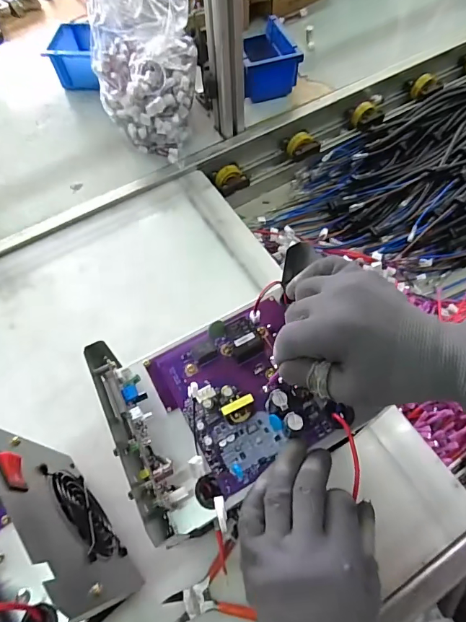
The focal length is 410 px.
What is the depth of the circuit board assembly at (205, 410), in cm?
32.6
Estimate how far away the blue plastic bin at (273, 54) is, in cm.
72.7
